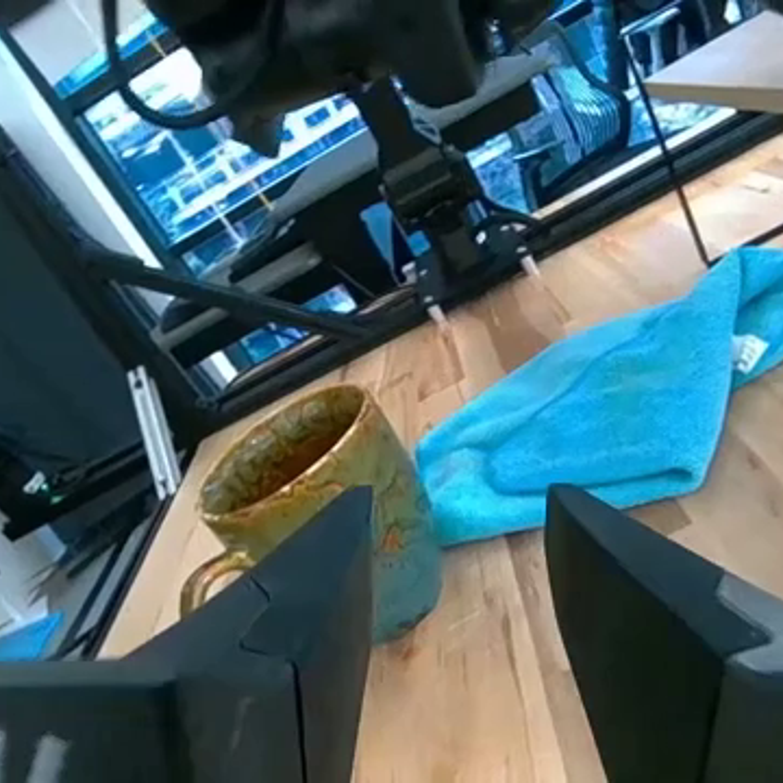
the teal cloth @ (599,420) forward distance from tips along the tool axis = 28 cm.
the teal cloth @ (599,420) sideways correction = Right: 10 cm.
